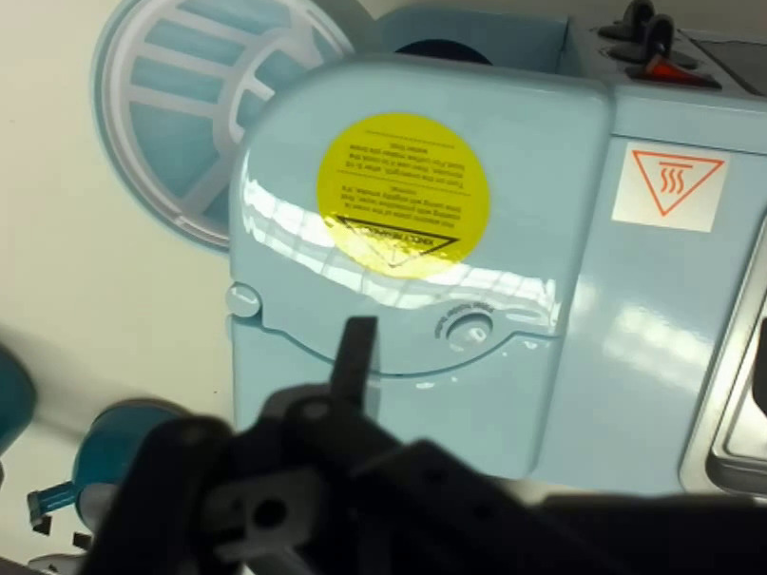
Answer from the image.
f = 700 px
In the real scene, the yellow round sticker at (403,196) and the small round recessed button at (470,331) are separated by 6 cm, point to point.
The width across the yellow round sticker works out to 6 cm.
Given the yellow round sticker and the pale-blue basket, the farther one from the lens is the pale-blue basket.
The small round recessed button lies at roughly 28 cm from the camera.
